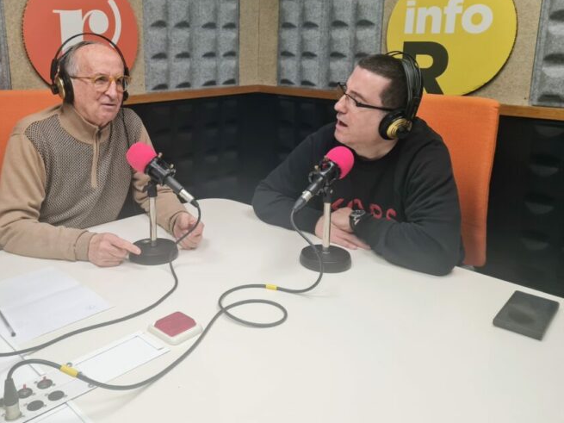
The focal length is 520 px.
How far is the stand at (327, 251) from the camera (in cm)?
130.4
